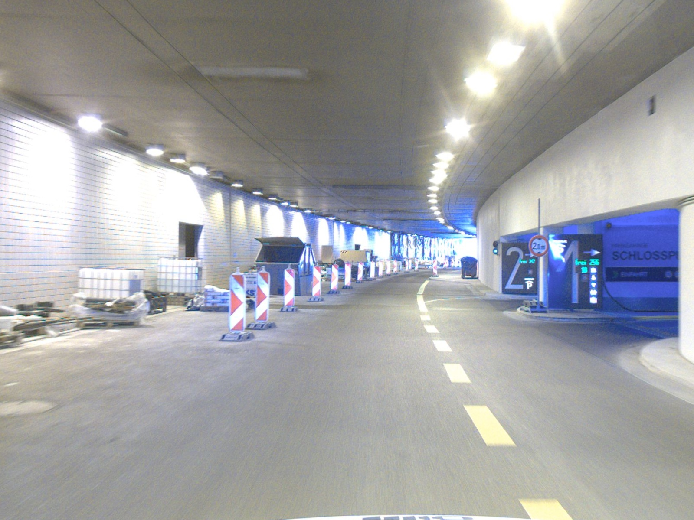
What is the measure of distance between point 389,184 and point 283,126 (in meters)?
13.7

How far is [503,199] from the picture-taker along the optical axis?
28443 millimetres

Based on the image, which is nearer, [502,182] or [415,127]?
[415,127]

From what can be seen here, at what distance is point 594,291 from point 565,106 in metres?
7.15

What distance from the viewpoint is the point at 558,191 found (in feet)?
59.1

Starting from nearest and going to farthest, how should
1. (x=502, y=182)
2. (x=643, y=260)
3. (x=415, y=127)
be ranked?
(x=415, y=127) → (x=643, y=260) → (x=502, y=182)

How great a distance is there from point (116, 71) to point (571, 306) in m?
13.1

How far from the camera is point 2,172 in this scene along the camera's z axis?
1367 centimetres

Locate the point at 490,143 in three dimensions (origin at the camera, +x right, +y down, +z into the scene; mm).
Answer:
(3801, -2936, 18330)

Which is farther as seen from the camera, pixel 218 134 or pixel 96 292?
pixel 218 134

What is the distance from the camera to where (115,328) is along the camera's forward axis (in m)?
14.9

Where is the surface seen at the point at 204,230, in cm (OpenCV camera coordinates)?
(-549, -110, 2736)

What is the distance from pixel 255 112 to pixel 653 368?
9.42 m

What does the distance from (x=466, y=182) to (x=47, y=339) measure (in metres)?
18.6

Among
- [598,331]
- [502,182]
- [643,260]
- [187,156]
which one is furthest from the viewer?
[502,182]

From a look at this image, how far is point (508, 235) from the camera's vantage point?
2793 centimetres

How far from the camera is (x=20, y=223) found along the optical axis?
47.0ft

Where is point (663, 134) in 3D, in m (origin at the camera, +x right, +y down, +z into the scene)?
(5.03, -1.90, 10.87)

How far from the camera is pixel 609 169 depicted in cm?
1361

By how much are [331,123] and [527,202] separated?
9002 mm

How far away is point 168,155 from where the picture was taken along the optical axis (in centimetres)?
2208

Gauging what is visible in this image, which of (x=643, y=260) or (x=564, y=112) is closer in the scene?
(x=564, y=112)

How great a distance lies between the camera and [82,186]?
17109mm
